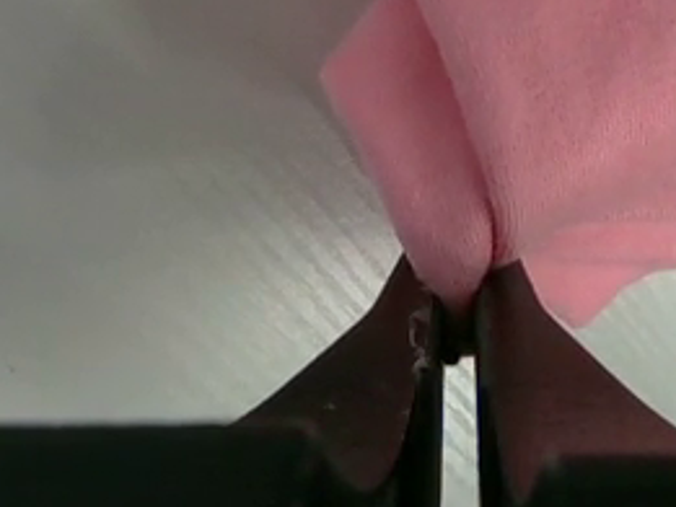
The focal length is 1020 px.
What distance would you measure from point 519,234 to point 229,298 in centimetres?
5.9

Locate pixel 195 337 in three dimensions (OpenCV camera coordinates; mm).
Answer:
(-23, 13, 176)

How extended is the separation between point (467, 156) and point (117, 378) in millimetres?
78

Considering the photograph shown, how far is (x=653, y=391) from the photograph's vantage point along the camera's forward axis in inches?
9.11

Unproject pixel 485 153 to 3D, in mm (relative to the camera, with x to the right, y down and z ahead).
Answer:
(19, -13, 127)

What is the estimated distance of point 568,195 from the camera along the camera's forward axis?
0.131 m

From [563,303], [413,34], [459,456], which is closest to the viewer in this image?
[459,456]

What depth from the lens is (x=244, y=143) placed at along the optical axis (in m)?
0.157

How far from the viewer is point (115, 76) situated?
0.144 metres

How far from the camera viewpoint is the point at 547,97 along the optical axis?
0.412 feet

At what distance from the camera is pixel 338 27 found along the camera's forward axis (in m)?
0.150

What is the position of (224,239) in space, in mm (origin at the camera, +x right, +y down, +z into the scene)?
(-18, -3, 166)

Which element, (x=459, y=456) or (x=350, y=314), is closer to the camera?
(x=459, y=456)

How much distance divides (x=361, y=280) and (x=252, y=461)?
0.476 feet

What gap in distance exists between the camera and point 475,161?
128 mm

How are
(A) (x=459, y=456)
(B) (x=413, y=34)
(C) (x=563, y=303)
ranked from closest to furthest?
1. (A) (x=459, y=456)
2. (B) (x=413, y=34)
3. (C) (x=563, y=303)

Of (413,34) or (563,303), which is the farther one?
(563,303)

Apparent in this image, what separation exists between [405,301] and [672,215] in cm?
5.9

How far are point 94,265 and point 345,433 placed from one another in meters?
0.089

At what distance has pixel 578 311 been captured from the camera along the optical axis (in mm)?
184

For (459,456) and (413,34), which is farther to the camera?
(413,34)

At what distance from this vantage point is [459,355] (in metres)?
0.100
